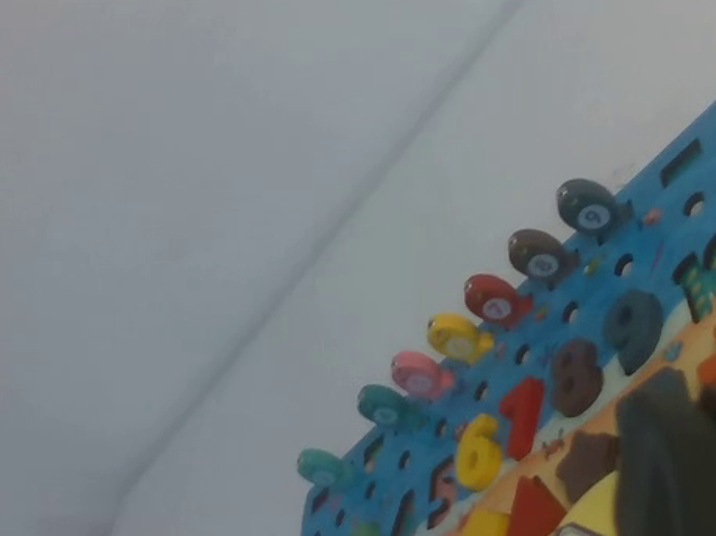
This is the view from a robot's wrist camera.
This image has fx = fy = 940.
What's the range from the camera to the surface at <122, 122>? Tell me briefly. Relative to the camera, the surface at <122, 122> sits at a depth of 77.2cm.
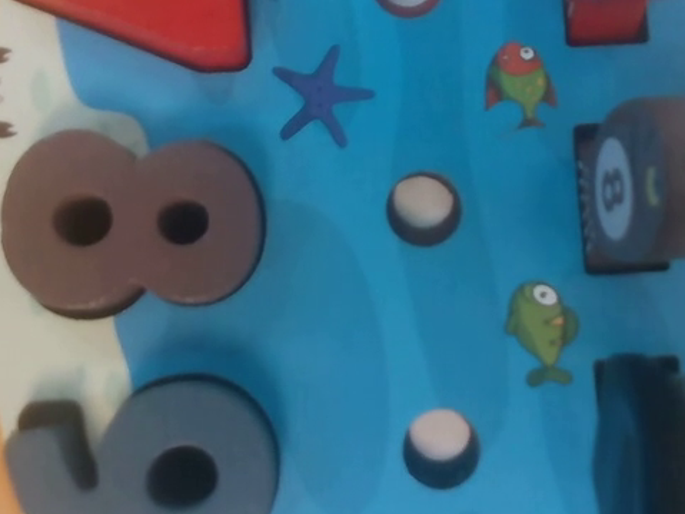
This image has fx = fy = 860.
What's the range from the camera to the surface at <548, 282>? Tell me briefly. Relative to the camera, the surface at <548, 282> sits at a depth of 14.0cm.
